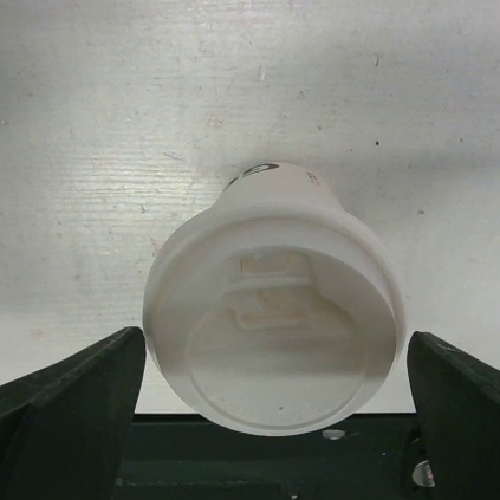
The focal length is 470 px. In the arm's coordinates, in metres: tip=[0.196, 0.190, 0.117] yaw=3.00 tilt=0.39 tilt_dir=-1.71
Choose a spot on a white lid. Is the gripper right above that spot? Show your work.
White lid: pixel (274, 325)
Spot straight below the gripper: (274, 340)
Gap right in the picture ≈ 0.001 m
Gap up in the picture ≈ 0.010 m
Picture right, in the arm's axes = (cos(yaw), sin(yaw)) = (cos(3.00), sin(3.00)) = (-0.990, 0.141)
Picture up, in the arm's axes = (-sin(yaw), cos(yaw)) = (-0.141, -0.990)
Move = gap right × picture right + gap up × picture up = 0.001 × (-0.990, 0.141) + 0.010 × (-0.141, -0.990) = (-0.002, -0.010) m
Target = tip + move = (0.196, 0.190) + (-0.002, -0.010) = (0.194, 0.180) m
Length of the move = √((-0.002)² + (-0.010)²) = 0.010 m
Lined up (within 0.02 m)? 0.010 < 0.02, so yes
